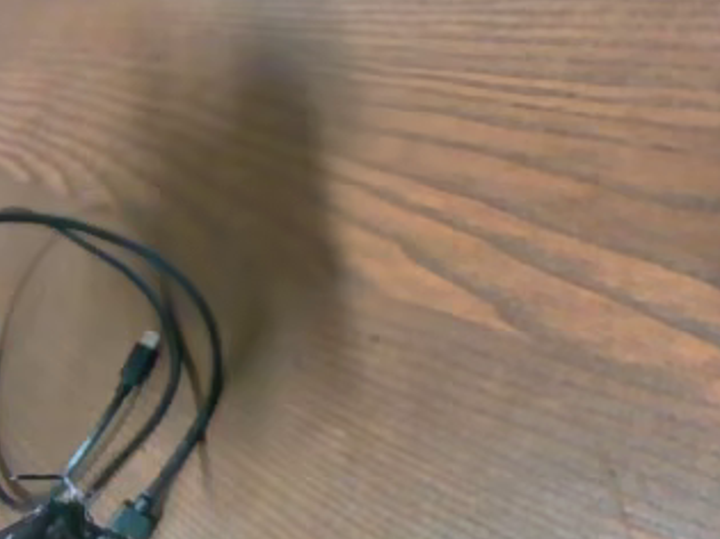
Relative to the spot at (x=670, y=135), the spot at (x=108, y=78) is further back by 28.1 cm.
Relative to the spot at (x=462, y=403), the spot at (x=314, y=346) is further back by 5.3 cm.
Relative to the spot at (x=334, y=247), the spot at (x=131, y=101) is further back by 16.6 cm.
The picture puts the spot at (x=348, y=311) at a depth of 28.3 cm.
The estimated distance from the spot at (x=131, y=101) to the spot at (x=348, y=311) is 25.4 cm.
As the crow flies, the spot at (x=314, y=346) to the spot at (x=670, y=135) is 14.9 cm.
